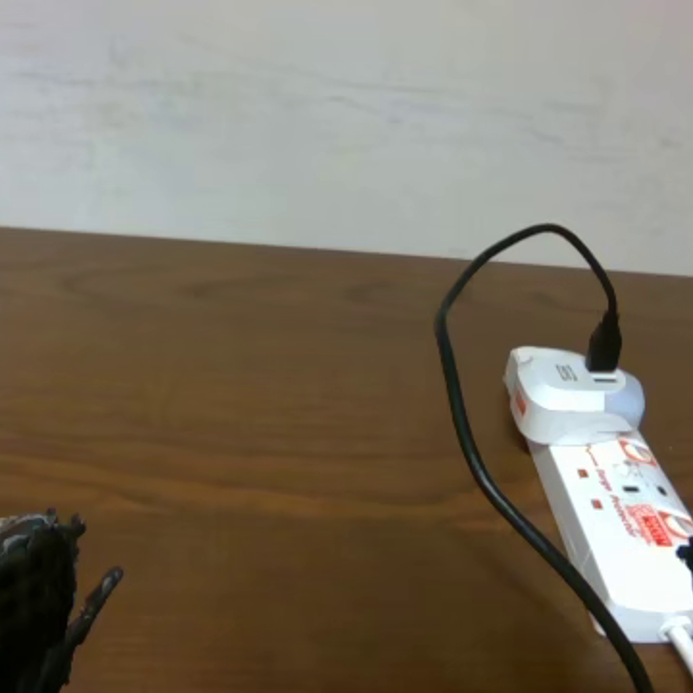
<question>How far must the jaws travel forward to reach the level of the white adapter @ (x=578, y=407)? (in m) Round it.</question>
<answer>0.23 meters from the fingertips.</answer>
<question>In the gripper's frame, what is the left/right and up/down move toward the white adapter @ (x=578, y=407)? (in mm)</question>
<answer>It's 111 millimeters right and 103 millimeters down in the gripper's frame.</answer>
